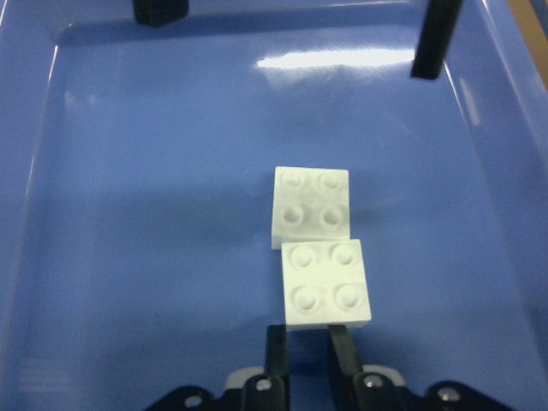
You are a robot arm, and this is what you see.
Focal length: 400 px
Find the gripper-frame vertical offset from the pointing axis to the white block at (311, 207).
5.7cm up
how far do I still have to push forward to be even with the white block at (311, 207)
0.9cm
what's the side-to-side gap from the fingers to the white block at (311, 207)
0.2cm right
